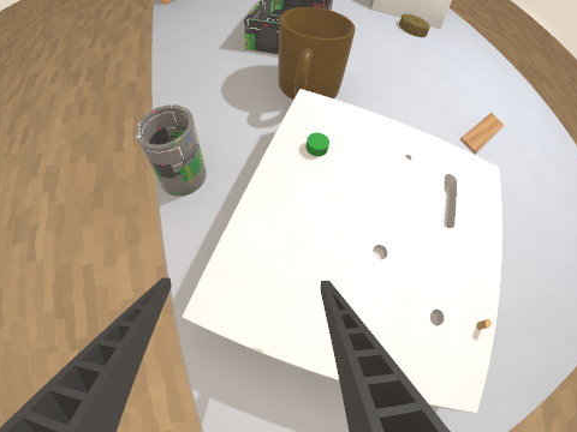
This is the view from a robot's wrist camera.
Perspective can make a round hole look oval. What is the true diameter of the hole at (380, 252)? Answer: 1.0 centimeters
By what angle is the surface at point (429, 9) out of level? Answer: 90°
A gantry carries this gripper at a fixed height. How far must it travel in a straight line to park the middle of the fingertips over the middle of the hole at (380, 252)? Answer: 8.8 centimeters
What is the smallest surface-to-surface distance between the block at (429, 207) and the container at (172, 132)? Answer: 5.3 centimeters
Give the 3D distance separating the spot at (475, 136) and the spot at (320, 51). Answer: 21.8 centimeters
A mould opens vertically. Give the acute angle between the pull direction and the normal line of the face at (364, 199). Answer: 0°
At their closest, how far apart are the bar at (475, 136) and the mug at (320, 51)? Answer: 15.6 centimeters
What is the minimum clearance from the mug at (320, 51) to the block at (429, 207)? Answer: 0.9 centimeters
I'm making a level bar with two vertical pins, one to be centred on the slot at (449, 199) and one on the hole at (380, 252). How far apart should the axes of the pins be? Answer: 7.9 centimeters
